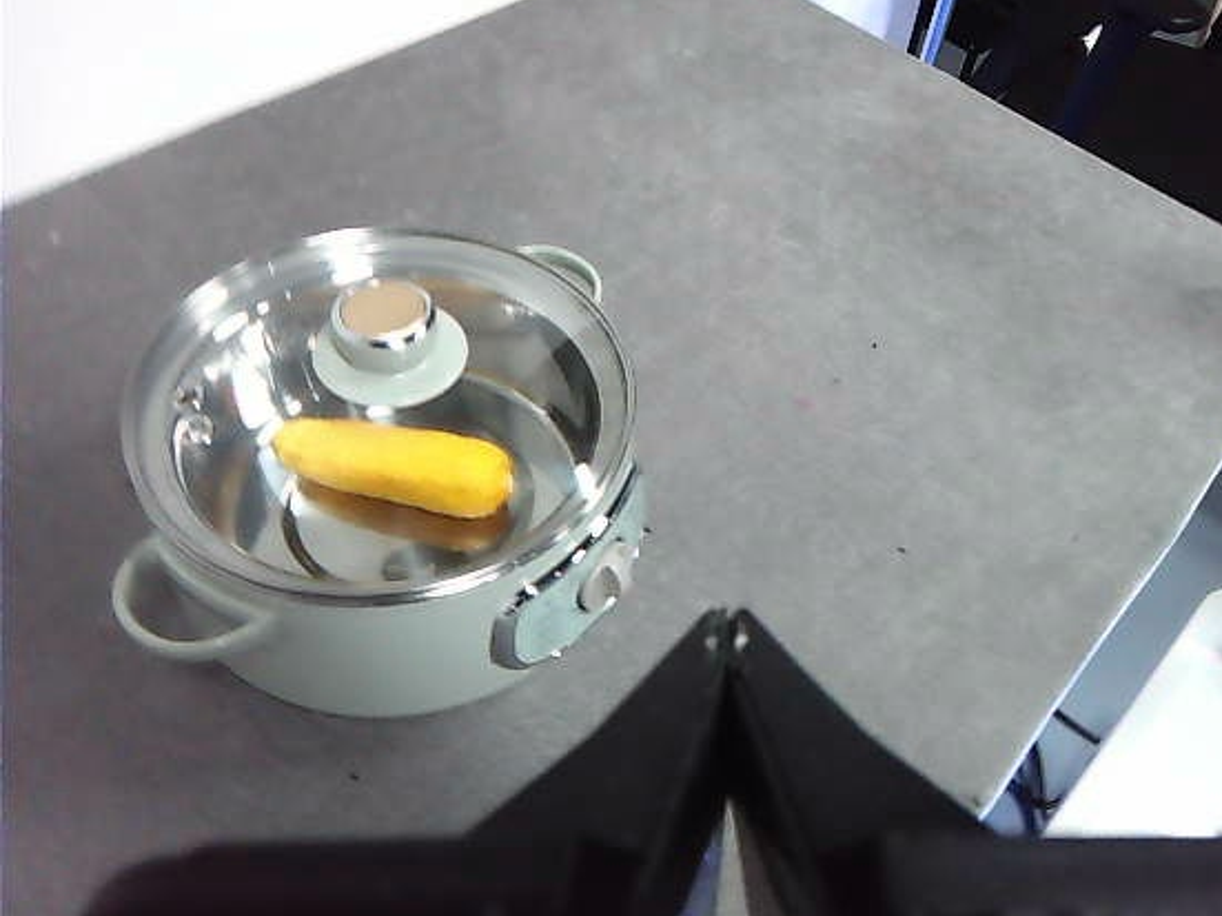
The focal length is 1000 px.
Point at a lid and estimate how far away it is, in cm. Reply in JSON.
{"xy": [426, 329], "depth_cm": 46.0}
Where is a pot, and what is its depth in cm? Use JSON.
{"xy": [347, 604], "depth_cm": 43.2}
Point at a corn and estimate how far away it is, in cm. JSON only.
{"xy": [431, 471], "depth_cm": 55.0}
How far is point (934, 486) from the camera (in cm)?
68.7
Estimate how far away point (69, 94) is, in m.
0.732
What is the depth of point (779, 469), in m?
0.678
